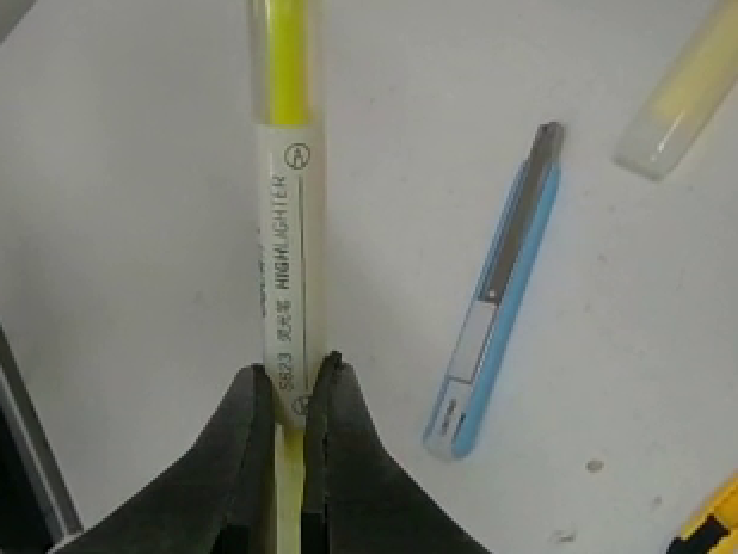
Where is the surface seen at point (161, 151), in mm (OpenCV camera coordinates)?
(-118, -71, 531)

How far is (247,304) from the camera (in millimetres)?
452

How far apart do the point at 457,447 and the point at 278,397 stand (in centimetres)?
23.6

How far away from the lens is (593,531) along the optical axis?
32.5 centimetres

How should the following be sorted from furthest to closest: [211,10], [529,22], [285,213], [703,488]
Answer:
[211,10] > [529,22] > [703,488] > [285,213]

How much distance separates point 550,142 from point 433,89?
0.07 meters

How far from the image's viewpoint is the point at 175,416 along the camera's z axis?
45.1 centimetres

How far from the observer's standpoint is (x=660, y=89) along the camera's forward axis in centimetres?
36.1

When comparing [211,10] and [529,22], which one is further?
[211,10]

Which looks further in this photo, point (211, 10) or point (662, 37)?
point (211, 10)

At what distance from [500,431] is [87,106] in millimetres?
364

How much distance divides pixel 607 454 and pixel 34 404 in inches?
12.71

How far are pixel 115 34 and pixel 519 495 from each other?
1.343ft

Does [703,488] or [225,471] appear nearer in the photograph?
[225,471]

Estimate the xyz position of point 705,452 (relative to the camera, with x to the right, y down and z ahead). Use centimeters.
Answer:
(11.1, 5.8, 31.4)

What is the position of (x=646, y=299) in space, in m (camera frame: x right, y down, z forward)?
(0.100, 0.008, 0.344)

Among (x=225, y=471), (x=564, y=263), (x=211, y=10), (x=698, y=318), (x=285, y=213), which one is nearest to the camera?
(x=225, y=471)

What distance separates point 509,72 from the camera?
0.41 meters

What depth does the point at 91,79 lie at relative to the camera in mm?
597

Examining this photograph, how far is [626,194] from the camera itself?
1.193 feet

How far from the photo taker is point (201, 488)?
0.309ft

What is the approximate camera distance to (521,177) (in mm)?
387

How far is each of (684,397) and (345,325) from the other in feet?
0.49
